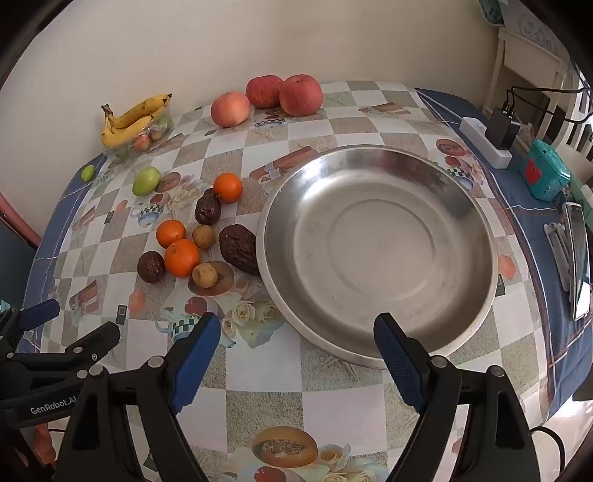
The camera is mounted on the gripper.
**Question:** How far is the surface at (x=315, y=108) from me, looking through this camera, in metres?
**Answer:** 0.334 metres

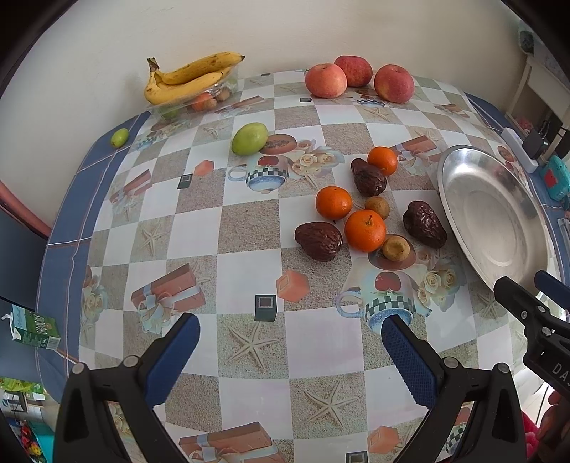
**Question:** How far is the surface at (x=372, y=274) from me, looking through this camera, in metres?
**Answer:** 0.199 metres

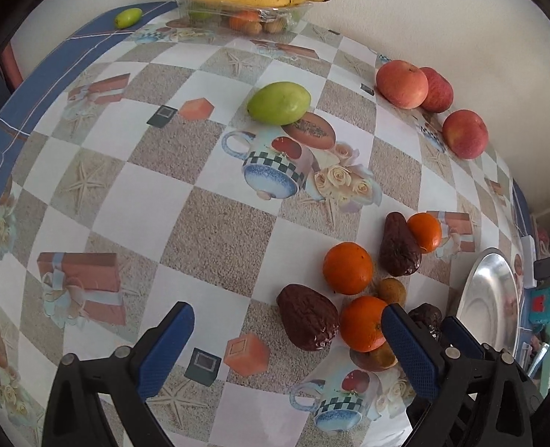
**Question:** How far is the surface at (x=393, y=212) from me, looking through this camera, in metres?
**Answer:** 0.181 metres

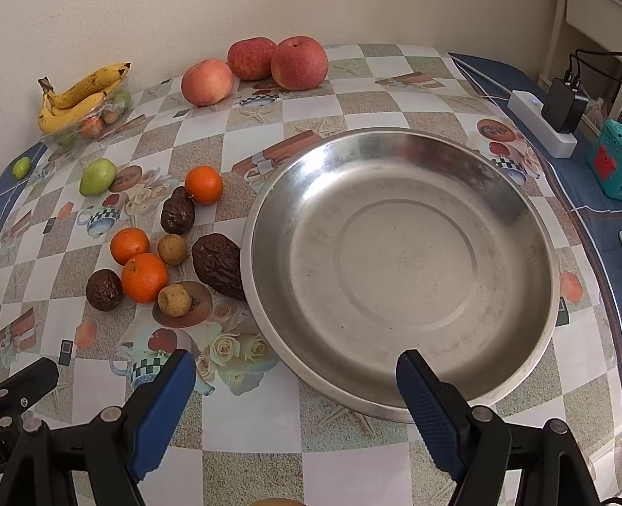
**Question:** How far is the surface at (x=463, y=312) from me, looking through this camera, in metres?
**Answer:** 0.196 metres

